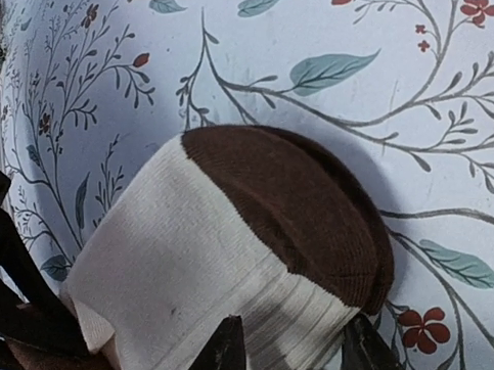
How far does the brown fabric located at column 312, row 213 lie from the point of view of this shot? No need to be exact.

9 cm.

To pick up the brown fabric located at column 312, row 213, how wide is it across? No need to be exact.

3 cm.

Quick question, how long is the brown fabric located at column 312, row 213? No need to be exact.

7 cm.

